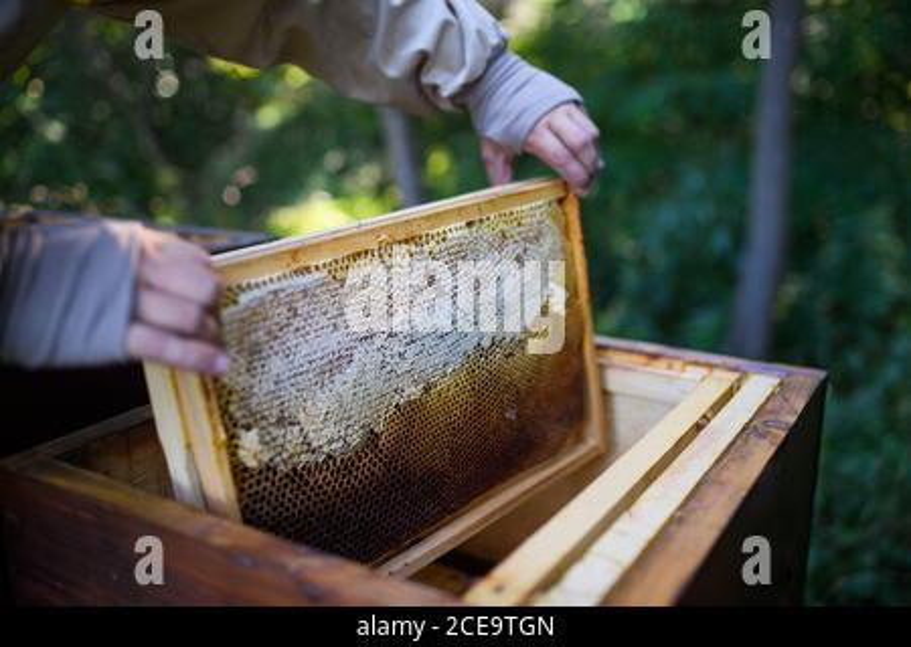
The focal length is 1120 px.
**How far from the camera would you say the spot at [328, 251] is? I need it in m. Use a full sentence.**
The picture puts the spot at [328, 251] at a depth of 1.009 m.

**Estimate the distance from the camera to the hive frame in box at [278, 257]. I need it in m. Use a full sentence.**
The camera sees the hive frame in box at [278, 257] at a depth of 0.966 m.

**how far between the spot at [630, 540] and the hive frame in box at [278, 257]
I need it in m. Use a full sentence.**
The distance of the spot at [630, 540] from the hive frame in box at [278, 257] is about 0.380 m.

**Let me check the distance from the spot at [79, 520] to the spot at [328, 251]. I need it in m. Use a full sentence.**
The 3D distance between the spot at [79, 520] and the spot at [328, 251] comes to 0.315 m.

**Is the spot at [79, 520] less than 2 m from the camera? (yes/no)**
Yes

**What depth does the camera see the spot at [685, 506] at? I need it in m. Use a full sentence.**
The camera's distance to the spot at [685, 506] comes out to 0.963 m.

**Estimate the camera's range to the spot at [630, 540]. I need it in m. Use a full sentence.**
Seen from the camera, the spot at [630, 540] lies at a depth of 0.910 m.

